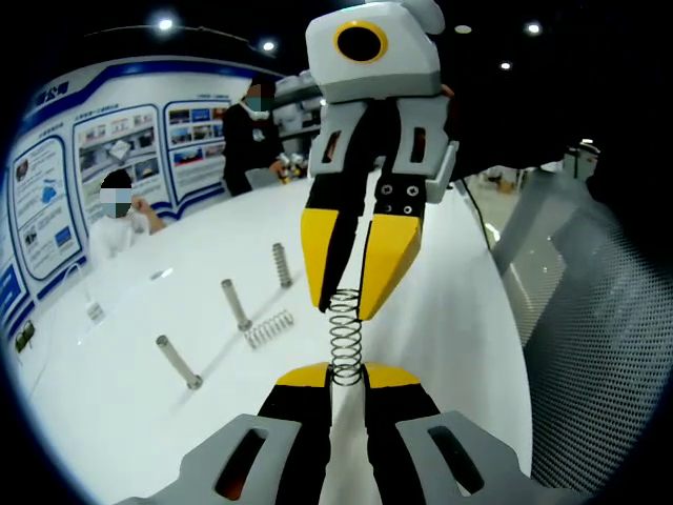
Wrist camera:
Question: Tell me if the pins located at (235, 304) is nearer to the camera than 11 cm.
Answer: no

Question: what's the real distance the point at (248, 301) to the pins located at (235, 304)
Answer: roughly 6.1 cm

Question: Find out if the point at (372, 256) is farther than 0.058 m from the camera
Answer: yes

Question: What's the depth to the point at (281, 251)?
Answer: The depth is 26.1 cm.

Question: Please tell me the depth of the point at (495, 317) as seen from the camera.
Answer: The depth is 18.5 cm.

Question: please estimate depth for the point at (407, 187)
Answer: Its depth is about 9.2 cm.

